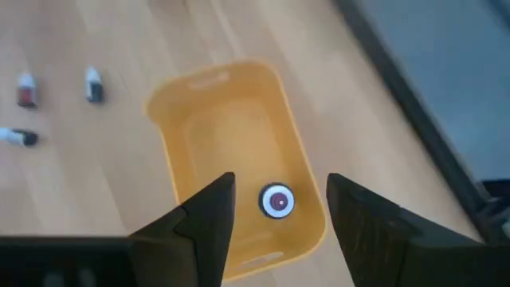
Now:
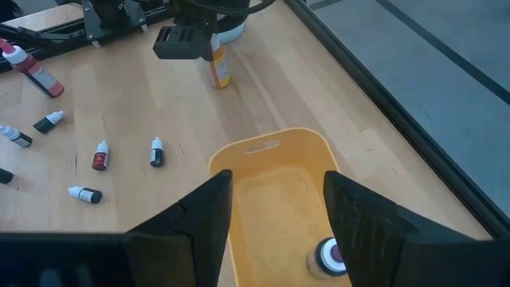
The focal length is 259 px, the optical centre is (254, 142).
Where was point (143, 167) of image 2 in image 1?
[80, 102]
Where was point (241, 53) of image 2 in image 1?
out of view
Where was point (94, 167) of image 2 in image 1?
[19, 103]
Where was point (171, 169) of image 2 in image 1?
[113, 104]
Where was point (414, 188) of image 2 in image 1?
[374, 122]
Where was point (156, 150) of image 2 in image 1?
[92, 83]
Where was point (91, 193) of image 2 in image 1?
[22, 135]
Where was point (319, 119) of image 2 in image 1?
[281, 43]
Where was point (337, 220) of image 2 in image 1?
on the gripper
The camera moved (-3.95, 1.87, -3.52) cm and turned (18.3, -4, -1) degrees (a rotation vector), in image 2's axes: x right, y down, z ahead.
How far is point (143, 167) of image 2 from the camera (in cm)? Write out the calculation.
In image 1: (80, 102)
Lens distortion: small
Without the rotation = (80, 102) rotated by (-18.3, 4, 1) degrees = (105, 183)
Disparity in x = 105 − 143 = -38 px
Pixels from centre = 105 − 254 = -149 px
Depth = (focal length × move right − pixels from centre × move ahead) ÷ disparity = (259 × (-3.95) − (-149) × (-3.52)) ÷ (-38) = (-1023.05 − 524.48) ÷ (-38) = -1547.53 ÷ (-38) = 40.7 cm
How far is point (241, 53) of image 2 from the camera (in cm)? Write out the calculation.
In image 1: out of view, so can't triangulate
Estimated depth ≈ 50.6 cm
